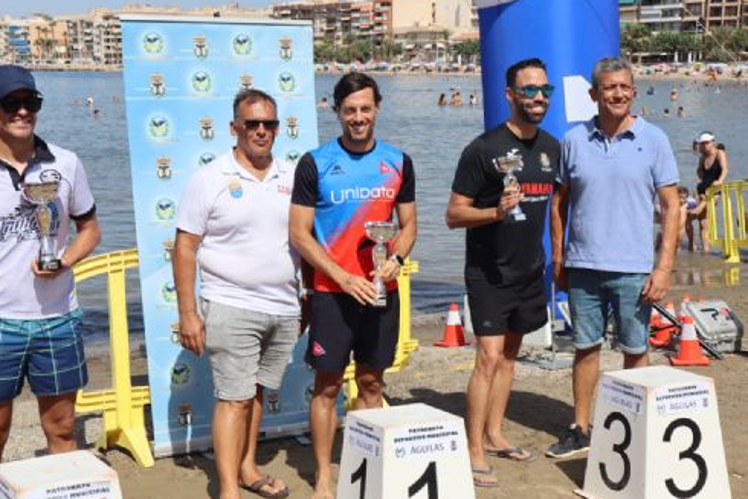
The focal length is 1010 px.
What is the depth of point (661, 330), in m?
8.422
